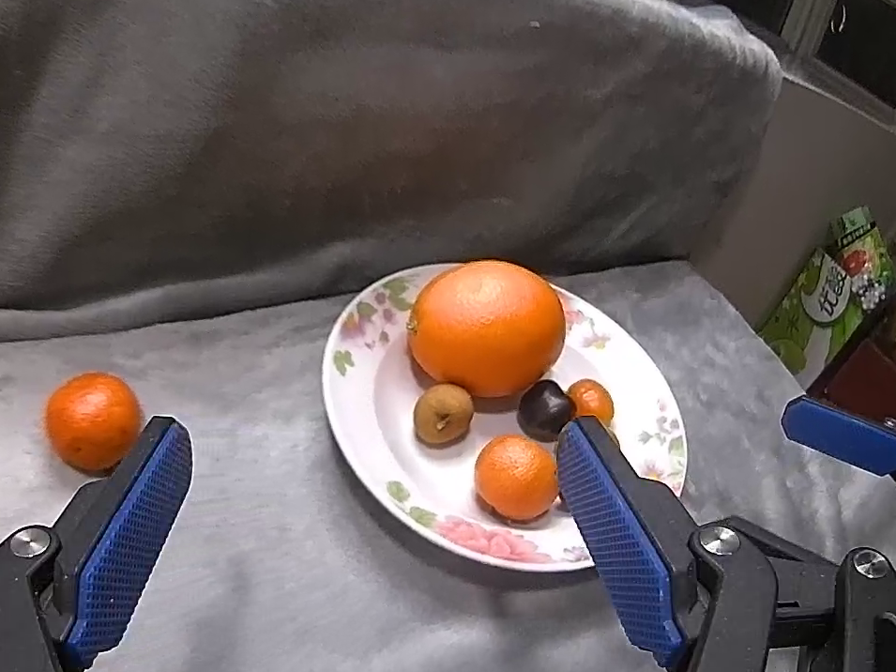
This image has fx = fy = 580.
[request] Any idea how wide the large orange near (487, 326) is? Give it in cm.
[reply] 7.2
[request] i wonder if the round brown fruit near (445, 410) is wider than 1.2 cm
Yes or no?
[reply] Yes
